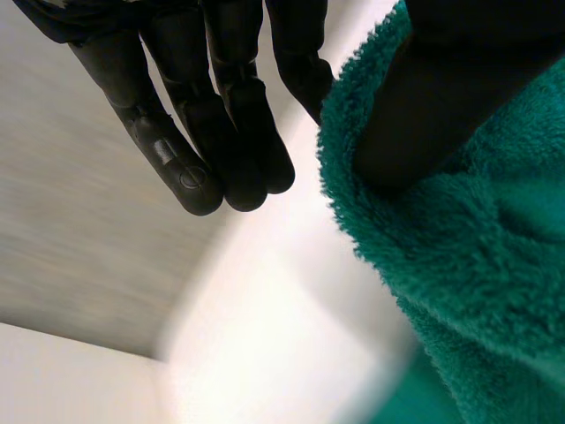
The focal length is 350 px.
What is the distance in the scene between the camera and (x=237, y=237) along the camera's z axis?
20.67 inches

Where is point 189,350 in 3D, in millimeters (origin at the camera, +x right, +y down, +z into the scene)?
(-134, 193, 491)

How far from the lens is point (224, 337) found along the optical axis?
435 mm

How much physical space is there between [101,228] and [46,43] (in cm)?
24.3

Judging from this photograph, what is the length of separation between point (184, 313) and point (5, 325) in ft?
0.790

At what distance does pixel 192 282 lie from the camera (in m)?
0.582

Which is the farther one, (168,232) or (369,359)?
(168,232)

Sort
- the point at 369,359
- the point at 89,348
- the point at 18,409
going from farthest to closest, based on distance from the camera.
1. the point at 89,348
2. the point at 18,409
3. the point at 369,359

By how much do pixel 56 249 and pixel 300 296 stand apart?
0.362 metres

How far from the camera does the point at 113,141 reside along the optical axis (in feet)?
1.547

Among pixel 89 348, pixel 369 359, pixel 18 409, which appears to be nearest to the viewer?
pixel 369 359

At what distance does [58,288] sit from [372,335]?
462 millimetres

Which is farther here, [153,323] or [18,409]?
[153,323]

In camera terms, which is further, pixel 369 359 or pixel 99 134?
pixel 99 134

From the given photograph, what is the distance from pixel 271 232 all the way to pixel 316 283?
0.415 ft

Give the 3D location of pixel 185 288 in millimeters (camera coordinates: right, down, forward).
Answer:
(-166, 125, 588)

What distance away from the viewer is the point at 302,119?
53.4 centimetres

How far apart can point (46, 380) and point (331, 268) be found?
1.314 ft

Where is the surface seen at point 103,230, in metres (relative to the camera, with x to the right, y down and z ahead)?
(-0.264, 0.022, 0.507)

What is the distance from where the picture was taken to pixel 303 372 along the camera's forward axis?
0.313 m

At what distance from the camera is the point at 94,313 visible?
1.779ft

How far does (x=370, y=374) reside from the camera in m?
0.260

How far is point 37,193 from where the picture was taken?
44.9cm
